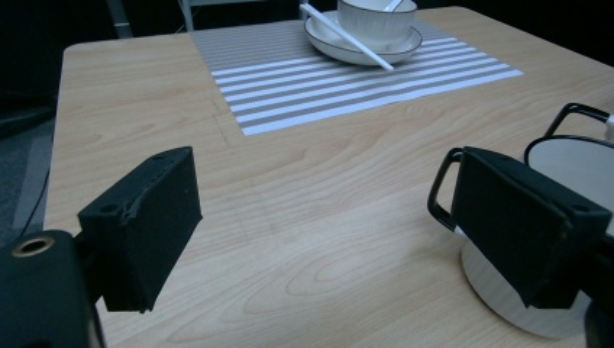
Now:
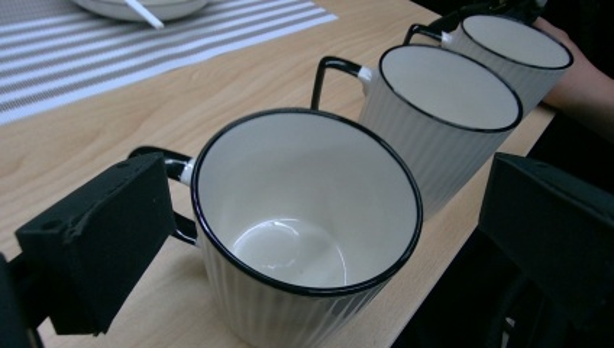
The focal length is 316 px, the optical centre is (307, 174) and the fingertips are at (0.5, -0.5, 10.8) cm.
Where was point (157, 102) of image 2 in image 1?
[384, 125]
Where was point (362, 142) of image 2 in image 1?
out of view
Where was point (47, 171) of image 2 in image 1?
[321, 162]
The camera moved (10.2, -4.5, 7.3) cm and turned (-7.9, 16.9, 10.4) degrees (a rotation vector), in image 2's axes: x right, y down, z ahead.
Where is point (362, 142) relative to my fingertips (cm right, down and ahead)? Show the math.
Same point in image 1: out of view, so can't triangulate
Estimated depth ≈ 14.9 cm
Right of the camera = (x - centre x) × depth / focal length = (362 - 307) × 14.9 / 316 = 2.6 cm
Down from the camera = (y - centre y) × depth / focal length = (142 - 174) × 14.9 / 316 = -1.5 cm
Offset = (right, down, depth) - fingertips = (2.6, -1.5, 14.9) - (0.5, -0.5, 10.8) = (2.1, -1.0, 4.1) cm
Is that point where the fingertips would close? no
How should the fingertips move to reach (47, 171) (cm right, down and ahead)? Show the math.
Same point in image 1: (321, 162)
Lens distortion: small
Corrected for the turn = (321, 162) rotated by (7.9, -16.9, -10.4) degrees = (219, 123)
Shift in x = 219 - 47 = 172 px
Pixels from centre = 219 - 307 = -88 px
Depth = (focal length × move right - pixels from centre × move ahead) / shift = (316 × 10.2 - (-88) × 7.3) / 172 = (3223.2 - (-642.4)) / 172 = 3865.6 / 172 = 22.5 cm
Right of the camera ≈ -18.8 cm
Down from the camera ≈ -0.2 cm
Offset = (right, down, depth) - fingertips = (-18.8, -0.2, 22.5) - (0.5, -0.5, 10.8) = (-19.3, 0.3, 11.7) cm
Is that point where the fingertips would close? no
